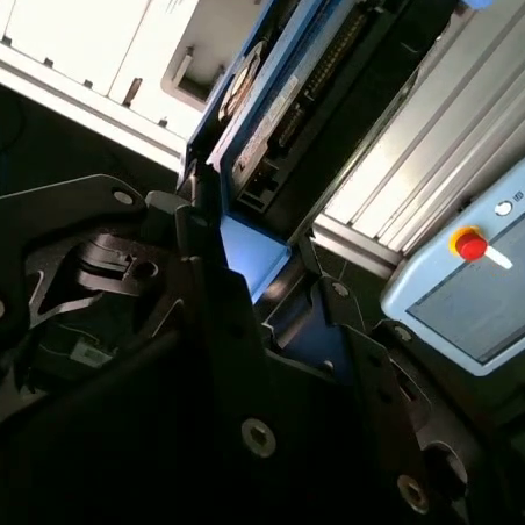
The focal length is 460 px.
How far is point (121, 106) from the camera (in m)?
0.449
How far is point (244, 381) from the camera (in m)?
0.073
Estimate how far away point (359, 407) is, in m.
0.083
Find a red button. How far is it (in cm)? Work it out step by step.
Location: (470, 245)
Edges: (460, 236), (481, 256)
Size in the image = √((481 - 460)² + (256 - 236)²) = 29 px
True size ≈ 3.0 cm
Distance = focal length · true size / size in the image = 460 · 3.0 / 29 = 47.6 cm
